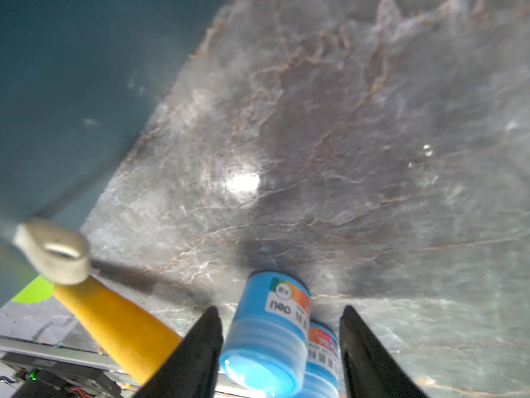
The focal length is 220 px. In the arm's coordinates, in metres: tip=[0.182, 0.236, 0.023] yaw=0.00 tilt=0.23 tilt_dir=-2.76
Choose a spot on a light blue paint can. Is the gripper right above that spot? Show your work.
Light blue paint can: pixel (264, 351)
Where the gripper would land: (278, 321)
Offset right in the picture ≈ -0.002 m
Offset up in the picture ≈ 0.007 m (as if seen from straight overhead; perspective puts the point's pixel below the landing spot)
Picture right, in the arm's axes = (cos(yaw), sin(yaw)) = (cos(0.00), sin(0.00)) = (1.000, 0.000)
Picture up, in the arm's axes = (-sin(yaw), cos(yaw)) = (0.000, 1.000)
Move = offset right · picture right + offset up · picture up = -0.002 · (1.000, 0.000) + 0.007 · (0.000, 1.000) = (-0.002, 0.007) m
Goal = tip + move = (0.182, 0.236) + (-0.002, 0.007) = (0.180, 0.243) m
Length of the move = √((-0.002)² + 0.007²) = 0.007 m
Lined up (within 0.02 m)? 0.007 < 0.02, so yes
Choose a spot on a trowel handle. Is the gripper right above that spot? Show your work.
Trowel handle: pixel (54, 247)
Where the gripper would land: (278, 321)
Offset right in the picture ≈ -0.057 m
Offset up in the picture ≈ 0.050 m
Picture right, in the arm's axes = (cos(yaw), sin(yaw)) = (cos(0.00), sin(0.00)) = (1.000, 0.000)
Picture up, in the arm's axes = (-sin(yaw), cos(yaw)) = (0.000, 1.000)
Move = offset right · picture right + offset up · picture up = -0.057 · (1.000, 0.000) + 0.050 · (0.000, 1.000) = (-0.057, 0.050) m
Goal = tip + move = (0.182, 0.236) + (-0.057, 0.050) = (0.125, 0.286) m
Length of the move = √((-0.057)² + 0.050²) = 0.076 m
Lined up (within 0.02 m)? 0.076 ≥ 0.02, so no
